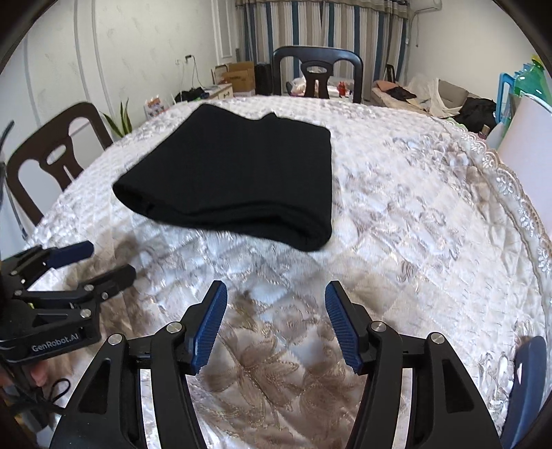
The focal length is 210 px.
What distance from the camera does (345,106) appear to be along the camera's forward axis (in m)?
0.382

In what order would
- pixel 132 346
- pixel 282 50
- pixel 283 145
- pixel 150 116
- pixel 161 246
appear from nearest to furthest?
pixel 132 346
pixel 161 246
pixel 283 145
pixel 282 50
pixel 150 116

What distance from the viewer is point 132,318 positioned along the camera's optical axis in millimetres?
133

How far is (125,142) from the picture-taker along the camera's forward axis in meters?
0.338

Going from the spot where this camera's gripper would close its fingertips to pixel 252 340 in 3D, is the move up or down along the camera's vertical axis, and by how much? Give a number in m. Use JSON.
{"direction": "down", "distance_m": 0.033}

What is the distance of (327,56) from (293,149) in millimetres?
745

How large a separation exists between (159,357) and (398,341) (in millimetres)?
85

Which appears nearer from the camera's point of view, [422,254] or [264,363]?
[264,363]

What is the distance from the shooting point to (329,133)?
25.3 cm

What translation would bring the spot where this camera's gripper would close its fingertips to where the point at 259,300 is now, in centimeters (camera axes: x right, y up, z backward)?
(-1.1, -1.1, -1.5)

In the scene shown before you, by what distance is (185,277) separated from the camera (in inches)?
6.27

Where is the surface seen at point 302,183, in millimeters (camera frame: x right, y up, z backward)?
(24, 41, -178)

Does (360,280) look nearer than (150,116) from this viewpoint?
Yes

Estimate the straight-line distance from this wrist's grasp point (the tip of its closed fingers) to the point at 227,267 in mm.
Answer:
51

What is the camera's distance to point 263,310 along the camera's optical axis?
0.139m

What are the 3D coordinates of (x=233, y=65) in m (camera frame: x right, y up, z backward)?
(-0.629, 2.568, -2.512)

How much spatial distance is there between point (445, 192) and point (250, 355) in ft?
0.842

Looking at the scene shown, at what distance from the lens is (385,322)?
10.7 cm

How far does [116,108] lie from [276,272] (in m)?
1.852

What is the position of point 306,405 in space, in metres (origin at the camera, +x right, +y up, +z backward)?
(0.019, -0.103, -0.094)

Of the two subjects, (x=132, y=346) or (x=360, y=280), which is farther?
(x=360, y=280)

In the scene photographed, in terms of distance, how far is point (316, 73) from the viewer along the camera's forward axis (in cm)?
67.2

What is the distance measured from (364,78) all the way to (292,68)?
128.8 centimetres

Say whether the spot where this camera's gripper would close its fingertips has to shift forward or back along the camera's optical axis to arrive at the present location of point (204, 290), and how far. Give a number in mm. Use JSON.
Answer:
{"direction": "forward", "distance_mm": 23}

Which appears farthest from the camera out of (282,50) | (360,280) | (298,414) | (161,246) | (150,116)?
(150,116)

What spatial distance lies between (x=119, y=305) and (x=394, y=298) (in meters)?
0.212

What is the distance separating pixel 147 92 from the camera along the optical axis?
1376 mm
